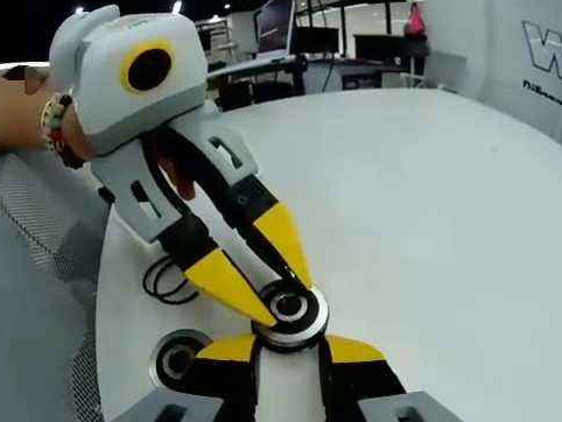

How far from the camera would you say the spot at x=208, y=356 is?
I'd estimate 0.082 m.
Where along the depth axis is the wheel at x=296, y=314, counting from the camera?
Around 0.118 m.
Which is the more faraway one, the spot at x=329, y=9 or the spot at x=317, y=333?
The spot at x=329, y=9, it's more distant.
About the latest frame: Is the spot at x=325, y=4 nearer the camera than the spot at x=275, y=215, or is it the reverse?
The spot at x=275, y=215, I think.
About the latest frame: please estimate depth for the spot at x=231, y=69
It's 0.587 m away.
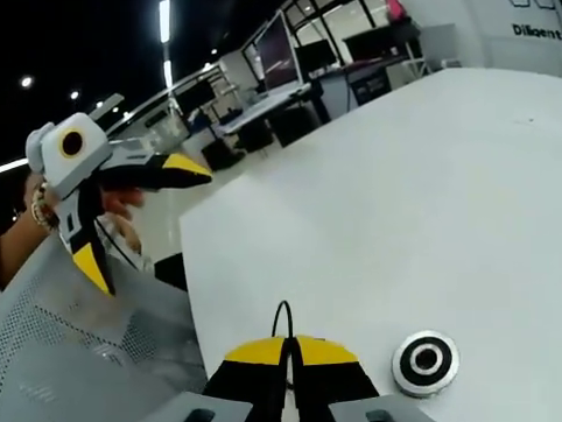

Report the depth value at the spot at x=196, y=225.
That's 0.454 m.
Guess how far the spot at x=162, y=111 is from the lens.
Approximately 4.547 m.
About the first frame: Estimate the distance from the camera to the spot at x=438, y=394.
I'd say 0.084 m.
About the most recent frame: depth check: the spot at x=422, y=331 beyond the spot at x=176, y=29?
No
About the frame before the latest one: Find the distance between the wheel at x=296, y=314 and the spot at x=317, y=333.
Around 0.015 m.
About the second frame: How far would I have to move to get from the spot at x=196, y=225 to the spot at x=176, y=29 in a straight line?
Roughly 3.929 m in a straight line.
